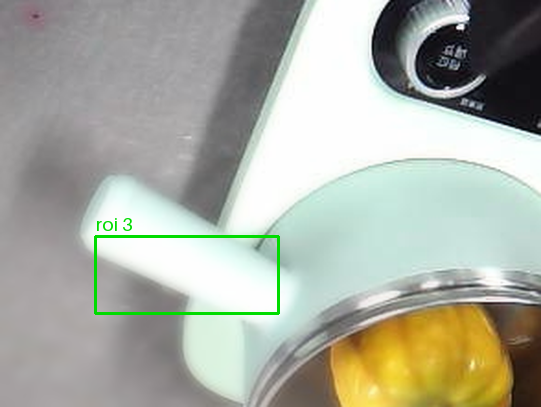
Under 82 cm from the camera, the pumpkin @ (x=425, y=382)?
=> yes
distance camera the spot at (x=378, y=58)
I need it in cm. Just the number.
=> 33.0
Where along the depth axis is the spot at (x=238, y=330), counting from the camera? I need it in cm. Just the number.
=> 40.7
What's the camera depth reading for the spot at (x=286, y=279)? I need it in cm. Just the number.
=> 32.4
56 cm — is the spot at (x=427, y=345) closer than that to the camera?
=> yes
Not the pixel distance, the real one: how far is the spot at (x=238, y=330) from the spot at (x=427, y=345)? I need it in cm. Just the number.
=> 9.4
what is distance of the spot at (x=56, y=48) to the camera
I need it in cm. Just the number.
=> 38.1
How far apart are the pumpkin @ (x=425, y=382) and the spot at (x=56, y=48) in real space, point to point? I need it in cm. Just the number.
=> 22.4
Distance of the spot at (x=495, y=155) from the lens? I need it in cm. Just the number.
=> 36.1
